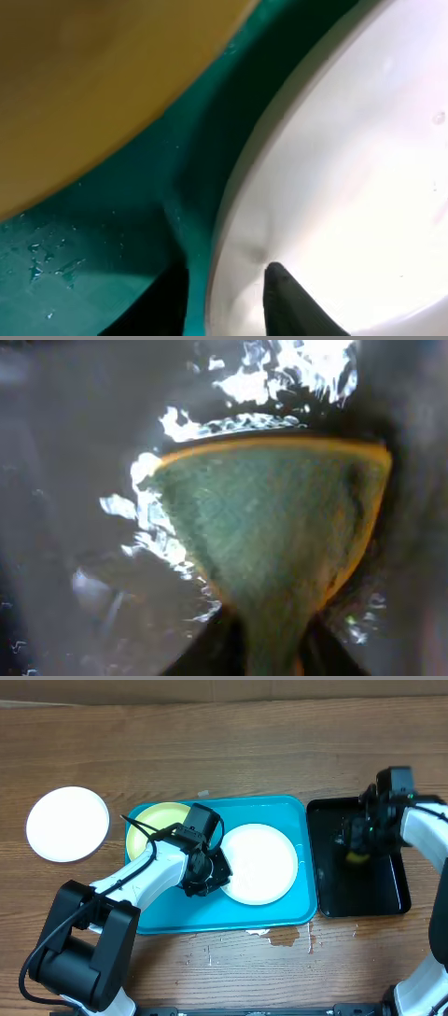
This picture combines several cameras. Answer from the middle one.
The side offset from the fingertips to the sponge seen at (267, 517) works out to 1 millimetre right.
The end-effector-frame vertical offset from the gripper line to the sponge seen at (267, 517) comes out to 35 millimetres up.
